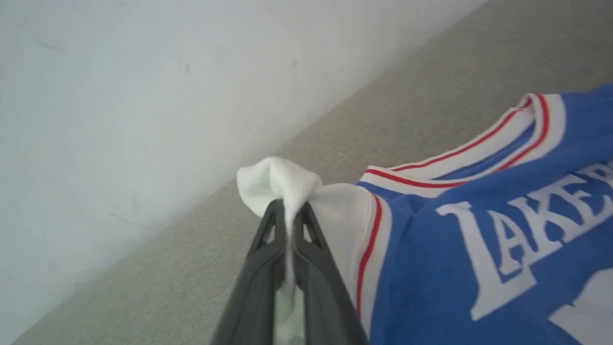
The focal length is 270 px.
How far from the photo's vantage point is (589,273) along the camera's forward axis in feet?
0.485

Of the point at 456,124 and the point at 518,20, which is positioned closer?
the point at 456,124

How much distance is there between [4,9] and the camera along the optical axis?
0.261 m

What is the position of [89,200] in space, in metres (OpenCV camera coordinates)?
(-0.340, 0.045, 0.416)

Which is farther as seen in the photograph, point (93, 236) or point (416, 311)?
point (93, 236)

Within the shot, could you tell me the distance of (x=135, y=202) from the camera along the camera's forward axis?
0.454 m

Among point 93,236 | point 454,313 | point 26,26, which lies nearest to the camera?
point 454,313

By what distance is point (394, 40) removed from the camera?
524 millimetres

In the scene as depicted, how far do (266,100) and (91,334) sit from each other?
0.379 metres

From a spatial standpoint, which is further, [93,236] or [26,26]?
[93,236]

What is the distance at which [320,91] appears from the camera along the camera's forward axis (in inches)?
19.97

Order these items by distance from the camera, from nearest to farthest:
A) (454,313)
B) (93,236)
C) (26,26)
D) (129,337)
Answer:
1. (454,313)
2. (129,337)
3. (26,26)
4. (93,236)

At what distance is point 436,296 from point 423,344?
2.7 cm

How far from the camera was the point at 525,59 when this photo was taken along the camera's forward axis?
31.9 cm

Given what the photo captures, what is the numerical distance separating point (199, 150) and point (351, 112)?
261 mm

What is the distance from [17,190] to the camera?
0.359 metres

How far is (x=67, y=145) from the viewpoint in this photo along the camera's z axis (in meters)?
0.361

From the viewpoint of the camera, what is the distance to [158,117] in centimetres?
40.0

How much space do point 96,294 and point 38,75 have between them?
0.269 meters

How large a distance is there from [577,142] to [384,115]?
0.178m

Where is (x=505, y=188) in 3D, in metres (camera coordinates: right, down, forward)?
(0.135, 0.011, 0.190)

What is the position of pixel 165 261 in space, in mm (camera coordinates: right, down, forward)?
(-152, 95, 291)

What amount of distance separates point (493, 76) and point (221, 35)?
35.1 centimetres
